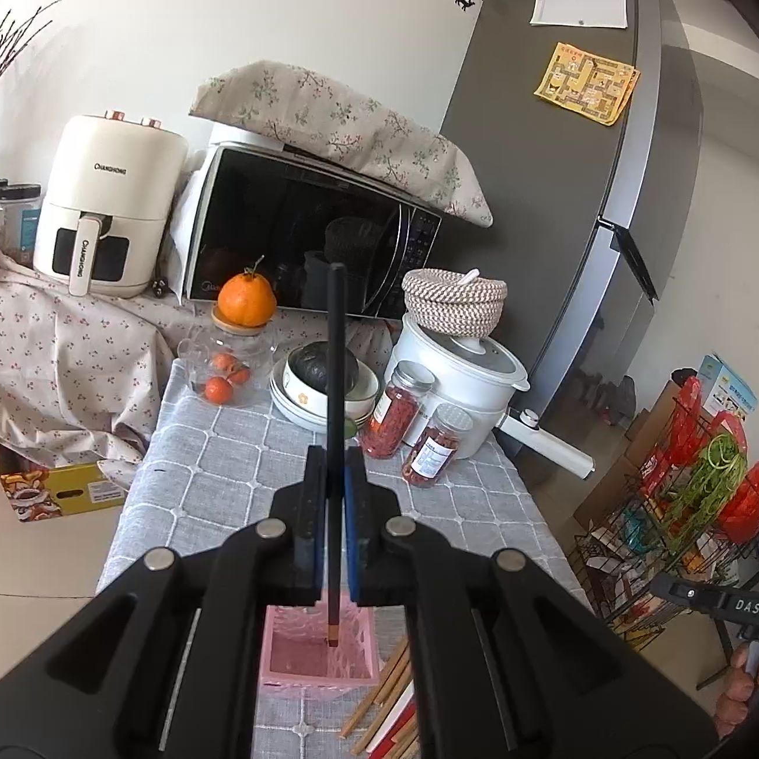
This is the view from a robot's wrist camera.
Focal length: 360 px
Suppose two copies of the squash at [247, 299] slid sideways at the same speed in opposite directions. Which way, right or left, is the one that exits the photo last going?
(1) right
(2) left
1
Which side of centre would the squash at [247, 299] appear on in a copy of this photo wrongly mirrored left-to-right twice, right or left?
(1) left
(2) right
1
